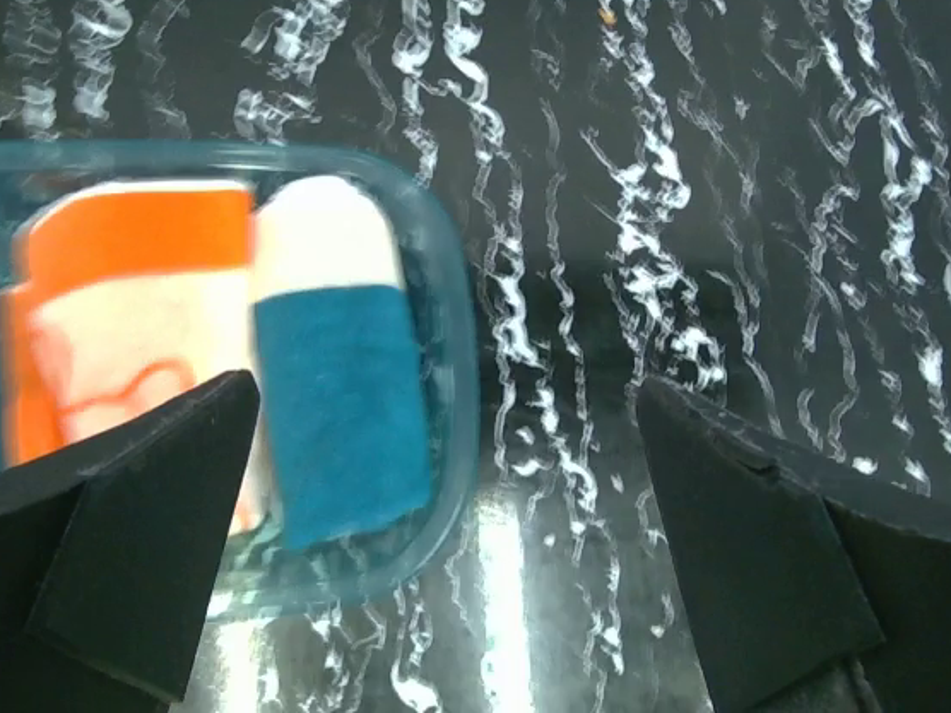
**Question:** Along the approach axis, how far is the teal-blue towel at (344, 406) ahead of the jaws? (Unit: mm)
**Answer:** roughly 108 mm

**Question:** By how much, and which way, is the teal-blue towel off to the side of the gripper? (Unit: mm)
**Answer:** left: 58 mm

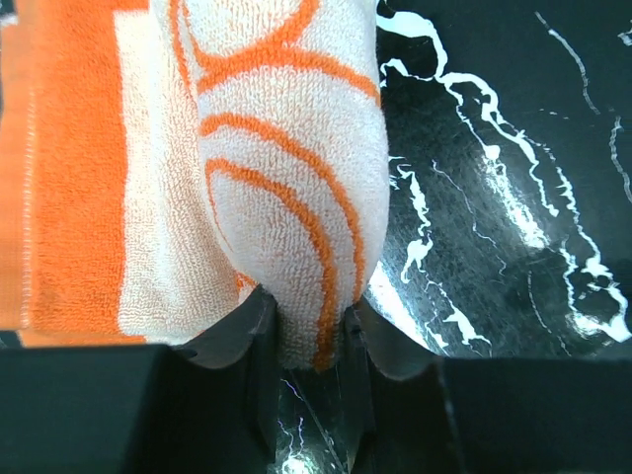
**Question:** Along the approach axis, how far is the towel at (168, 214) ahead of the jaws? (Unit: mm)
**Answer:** roughly 17 mm

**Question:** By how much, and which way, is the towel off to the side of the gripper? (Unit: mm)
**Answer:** left: 54 mm

